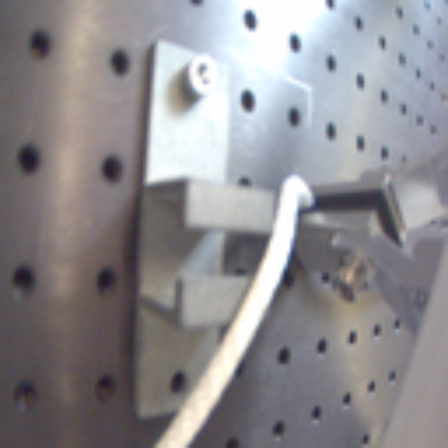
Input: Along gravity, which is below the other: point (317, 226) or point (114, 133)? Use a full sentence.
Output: The one that's lower is point (114, 133).
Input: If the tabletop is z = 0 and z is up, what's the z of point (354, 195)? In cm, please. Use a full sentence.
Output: Measured up from the tabletop, point (354, 195) is at 3.1 cm.
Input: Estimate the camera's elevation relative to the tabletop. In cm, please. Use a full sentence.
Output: The camera is 10.4 cm above the tabletop.
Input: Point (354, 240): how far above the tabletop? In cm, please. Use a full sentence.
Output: Measured up from the tabletop, point (354, 240) is at 4.1 cm.
